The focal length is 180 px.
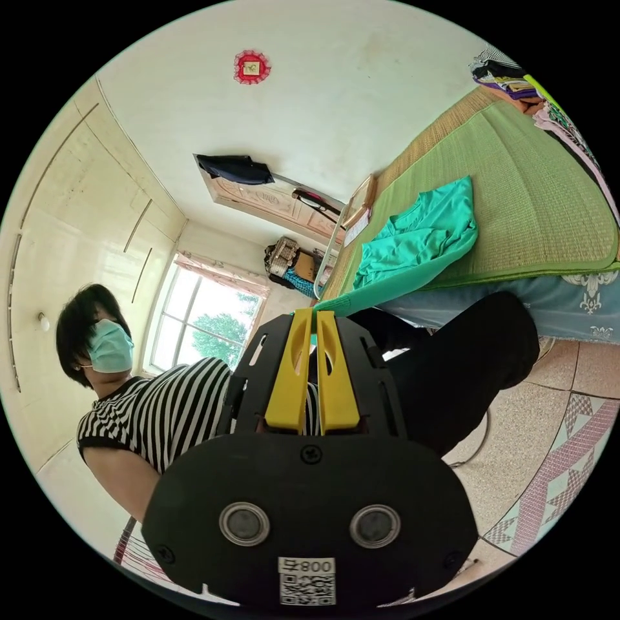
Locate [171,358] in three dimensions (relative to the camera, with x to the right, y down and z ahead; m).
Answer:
(-3.337, 1.064, 3.458)

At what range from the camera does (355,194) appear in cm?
142.4

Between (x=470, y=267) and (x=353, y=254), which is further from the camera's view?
(x=353, y=254)

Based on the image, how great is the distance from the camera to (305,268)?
3.138 meters

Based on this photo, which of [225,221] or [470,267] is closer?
[470,267]

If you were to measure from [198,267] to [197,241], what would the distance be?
0.602m

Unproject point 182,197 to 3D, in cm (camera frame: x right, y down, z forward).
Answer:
(-232.0, -206.0, 234.4)

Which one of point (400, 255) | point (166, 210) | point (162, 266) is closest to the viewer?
point (400, 255)

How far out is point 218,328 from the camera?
12.015ft

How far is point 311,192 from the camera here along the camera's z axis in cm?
164.7

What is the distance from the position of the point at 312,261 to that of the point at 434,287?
290.0cm

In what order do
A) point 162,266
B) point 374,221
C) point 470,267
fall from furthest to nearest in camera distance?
point 162,266, point 374,221, point 470,267

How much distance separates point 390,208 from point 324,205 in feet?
3.457

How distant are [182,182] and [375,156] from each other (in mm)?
2727

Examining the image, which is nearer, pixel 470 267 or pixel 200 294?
pixel 470 267

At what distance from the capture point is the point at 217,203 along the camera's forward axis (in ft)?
7.719

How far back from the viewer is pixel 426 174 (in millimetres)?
589

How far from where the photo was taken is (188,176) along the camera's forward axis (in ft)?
5.742

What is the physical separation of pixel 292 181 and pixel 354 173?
676 mm

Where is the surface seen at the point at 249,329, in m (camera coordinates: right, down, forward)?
(-1.341, 0.326, 3.726)

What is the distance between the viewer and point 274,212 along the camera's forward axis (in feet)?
7.996

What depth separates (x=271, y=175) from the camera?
1.528 metres

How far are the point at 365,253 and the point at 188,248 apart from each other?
391.6cm
